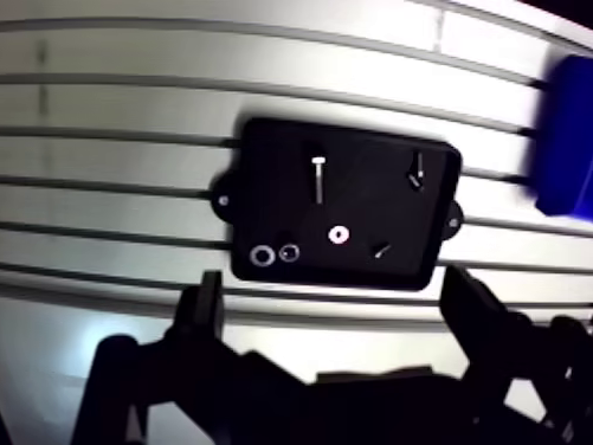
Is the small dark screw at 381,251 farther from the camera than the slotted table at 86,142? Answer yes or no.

Yes

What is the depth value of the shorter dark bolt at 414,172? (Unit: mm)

The shorter dark bolt at 414,172 sits about 405 millimetres away.

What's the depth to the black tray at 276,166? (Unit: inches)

Estimated at 15.5 inches.

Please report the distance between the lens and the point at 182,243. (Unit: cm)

I'd estimate 42.4 centimetres.

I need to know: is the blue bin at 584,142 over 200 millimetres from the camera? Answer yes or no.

Yes

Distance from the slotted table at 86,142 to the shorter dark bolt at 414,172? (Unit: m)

Close to 0.297 metres.

